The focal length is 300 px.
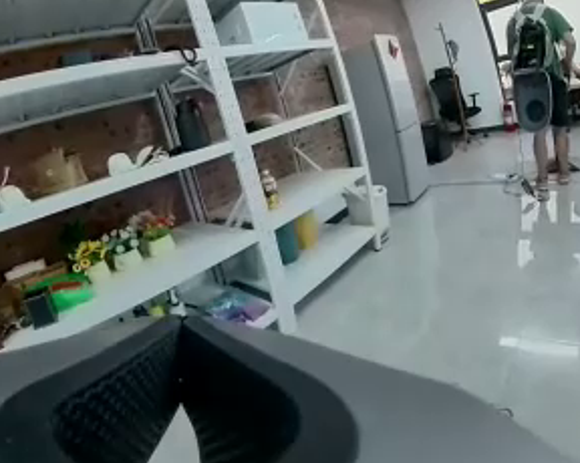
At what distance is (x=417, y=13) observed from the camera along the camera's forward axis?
437.1 centimetres

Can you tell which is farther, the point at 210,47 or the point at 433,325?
the point at 433,325

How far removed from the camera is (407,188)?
9.158ft

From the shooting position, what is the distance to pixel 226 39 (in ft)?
4.76

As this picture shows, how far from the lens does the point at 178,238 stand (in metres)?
1.51

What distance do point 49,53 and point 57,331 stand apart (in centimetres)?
140.4

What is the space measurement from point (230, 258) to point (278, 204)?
583 millimetres

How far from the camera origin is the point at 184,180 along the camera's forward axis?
1.71 metres

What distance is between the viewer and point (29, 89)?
24.91 inches

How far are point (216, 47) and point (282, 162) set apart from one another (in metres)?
1.28

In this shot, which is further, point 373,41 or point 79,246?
point 373,41

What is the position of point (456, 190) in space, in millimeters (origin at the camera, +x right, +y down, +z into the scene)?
(1588, -346, 2916)

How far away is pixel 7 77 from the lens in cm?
95.1

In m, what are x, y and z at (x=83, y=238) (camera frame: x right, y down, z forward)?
(-0.875, 0.057, 1.122)

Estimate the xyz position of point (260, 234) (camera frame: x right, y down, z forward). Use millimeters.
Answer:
(-128, 15, 1388)

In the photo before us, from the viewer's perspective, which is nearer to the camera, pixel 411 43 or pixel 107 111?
pixel 107 111

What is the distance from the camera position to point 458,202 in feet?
8.67

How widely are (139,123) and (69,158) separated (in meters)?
0.65

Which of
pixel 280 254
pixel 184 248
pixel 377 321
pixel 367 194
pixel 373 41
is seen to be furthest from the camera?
pixel 373 41

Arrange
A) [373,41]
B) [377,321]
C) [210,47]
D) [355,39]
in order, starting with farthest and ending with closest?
[355,39]
[373,41]
[377,321]
[210,47]

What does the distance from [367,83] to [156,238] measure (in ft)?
7.38

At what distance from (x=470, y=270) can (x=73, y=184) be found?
205.1 cm

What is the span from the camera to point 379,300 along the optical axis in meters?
1.71
